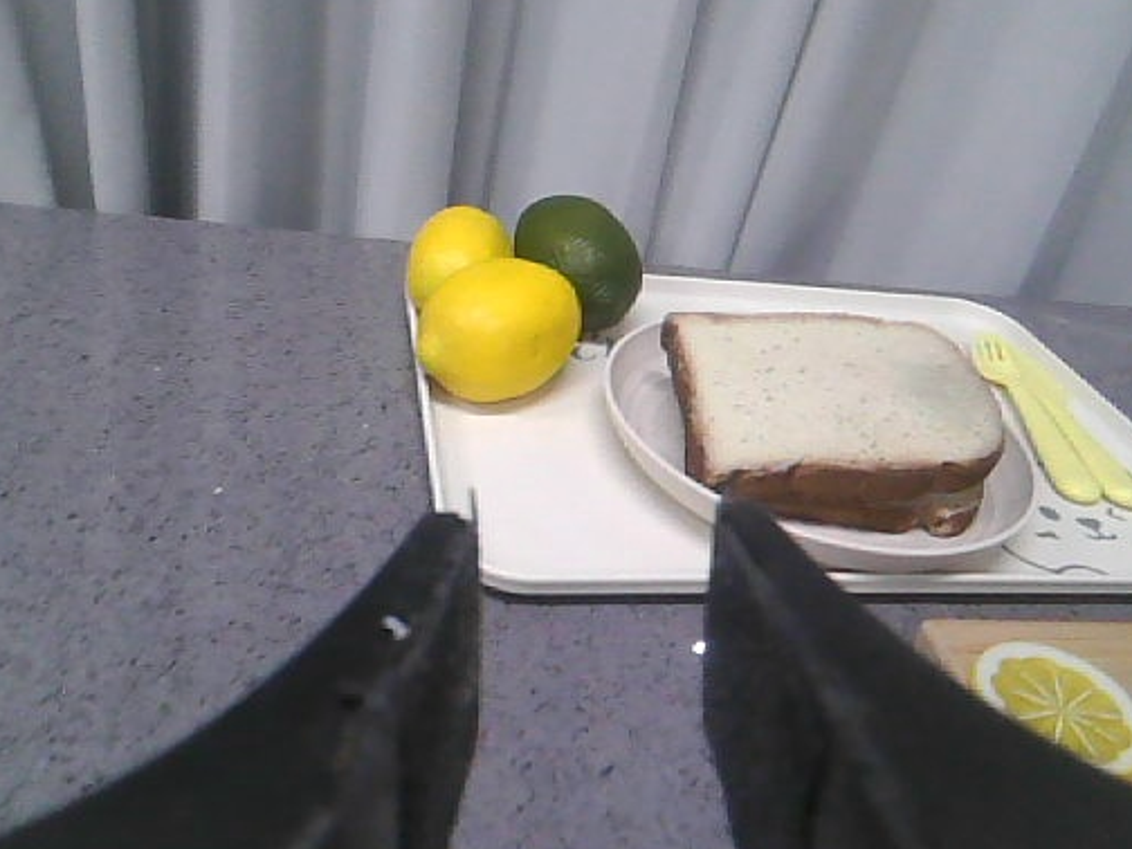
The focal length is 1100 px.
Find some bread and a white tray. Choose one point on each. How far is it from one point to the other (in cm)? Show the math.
Bread: at (850, 421), depth ~ 45.7 cm
White tray: at (576, 522), depth ~ 44.2 cm
Offset in the image plane ~ 12.0 cm
Depth offset = 45.7 - 44.2 = 1.5 cm
Total distance = sqrt(offset in the image plane**2 + depth offset**2) = sqrt(12.0**2 + 1.5**2) = 12.1 cm
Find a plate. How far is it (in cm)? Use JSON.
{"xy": [636, 369], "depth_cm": 54.3}
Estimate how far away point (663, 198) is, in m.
0.70
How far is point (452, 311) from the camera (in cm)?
48.4
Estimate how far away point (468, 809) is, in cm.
32.0
